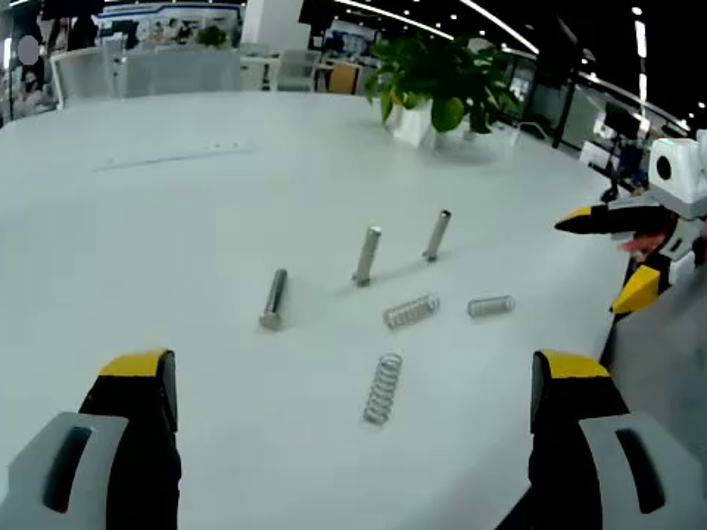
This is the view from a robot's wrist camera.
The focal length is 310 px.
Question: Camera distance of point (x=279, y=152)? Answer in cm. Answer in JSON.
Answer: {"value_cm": 50.9}

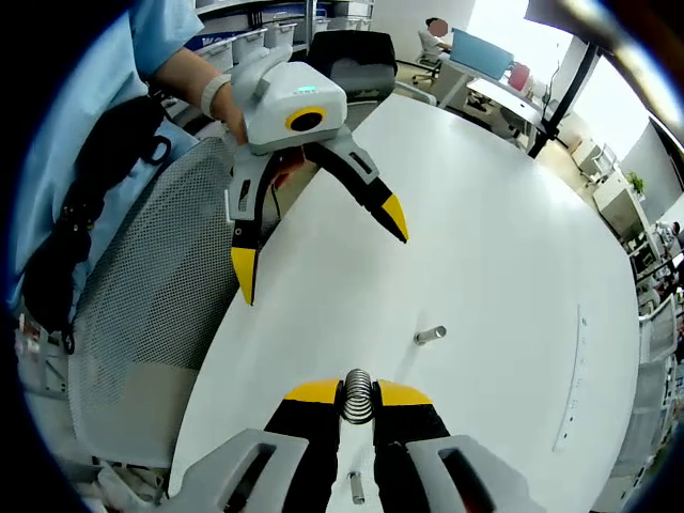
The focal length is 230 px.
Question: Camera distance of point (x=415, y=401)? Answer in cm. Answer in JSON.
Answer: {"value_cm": 8.0}

